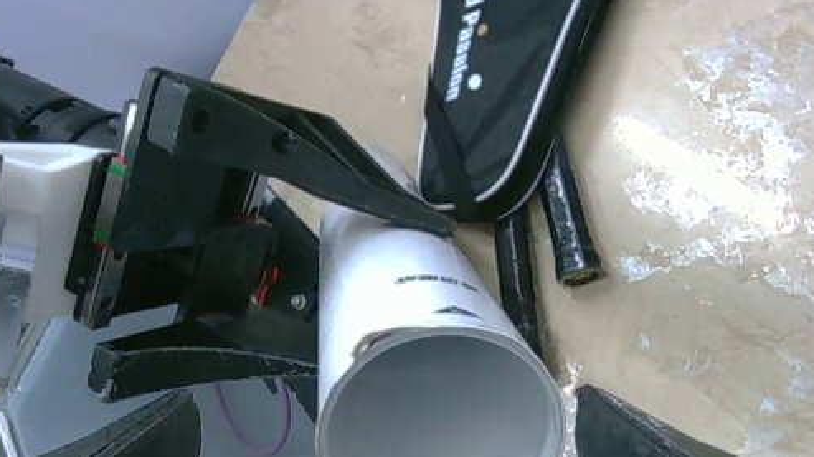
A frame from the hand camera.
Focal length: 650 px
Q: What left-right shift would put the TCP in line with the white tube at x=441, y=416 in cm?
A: 1.6 cm to the right
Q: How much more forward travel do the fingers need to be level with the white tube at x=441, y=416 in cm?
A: About 1.8 cm
